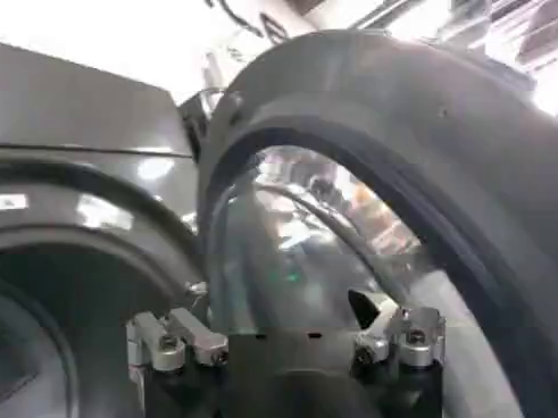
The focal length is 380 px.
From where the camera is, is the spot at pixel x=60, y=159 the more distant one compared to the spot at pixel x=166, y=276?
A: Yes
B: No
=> B
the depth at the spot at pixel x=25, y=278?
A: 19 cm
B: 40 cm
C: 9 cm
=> B
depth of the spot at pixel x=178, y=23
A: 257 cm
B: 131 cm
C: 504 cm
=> A
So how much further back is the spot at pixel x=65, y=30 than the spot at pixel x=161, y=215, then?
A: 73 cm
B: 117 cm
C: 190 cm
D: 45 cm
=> B
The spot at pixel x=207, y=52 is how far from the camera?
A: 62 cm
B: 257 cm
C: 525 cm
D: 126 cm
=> B
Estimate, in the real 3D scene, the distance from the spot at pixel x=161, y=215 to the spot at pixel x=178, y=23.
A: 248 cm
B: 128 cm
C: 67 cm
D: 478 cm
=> A
